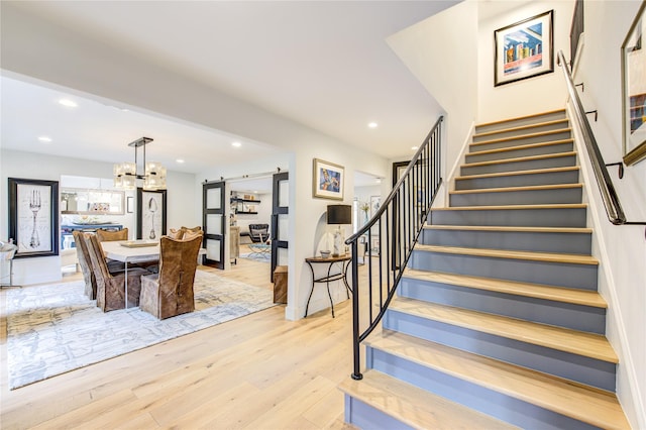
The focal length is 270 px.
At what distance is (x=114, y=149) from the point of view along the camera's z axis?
4.76 metres

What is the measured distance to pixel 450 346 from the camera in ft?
5.68

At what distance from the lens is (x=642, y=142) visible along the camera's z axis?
0.98 meters

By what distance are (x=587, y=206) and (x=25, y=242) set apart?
26.2ft

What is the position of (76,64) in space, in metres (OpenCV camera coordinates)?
(-1.56, -0.96, 1.70)

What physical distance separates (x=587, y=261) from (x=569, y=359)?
0.65m

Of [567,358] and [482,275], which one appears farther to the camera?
[482,275]

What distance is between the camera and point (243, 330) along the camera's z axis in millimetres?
3027

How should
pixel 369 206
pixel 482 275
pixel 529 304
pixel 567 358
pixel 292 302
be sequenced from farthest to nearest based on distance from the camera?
pixel 369 206 → pixel 292 302 → pixel 482 275 → pixel 529 304 → pixel 567 358

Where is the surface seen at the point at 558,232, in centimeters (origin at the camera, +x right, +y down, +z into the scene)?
(172, 13, 196)

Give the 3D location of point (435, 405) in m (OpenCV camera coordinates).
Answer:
(0.62, 1.04, 1.47)

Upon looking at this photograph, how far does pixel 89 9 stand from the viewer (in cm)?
150

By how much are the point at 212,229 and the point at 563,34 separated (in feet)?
25.2

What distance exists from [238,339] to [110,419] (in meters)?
1.19

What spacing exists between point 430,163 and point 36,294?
6222 mm

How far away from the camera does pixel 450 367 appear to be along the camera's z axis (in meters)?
1.49

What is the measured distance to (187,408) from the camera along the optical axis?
5.94 ft

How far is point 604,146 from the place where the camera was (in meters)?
1.60

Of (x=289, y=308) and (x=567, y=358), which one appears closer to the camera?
(x=567, y=358)

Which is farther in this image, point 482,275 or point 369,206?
point 369,206

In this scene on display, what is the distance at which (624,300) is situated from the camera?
125 centimetres

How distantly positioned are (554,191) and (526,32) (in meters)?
3.69

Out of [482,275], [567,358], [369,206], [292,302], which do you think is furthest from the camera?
[369,206]
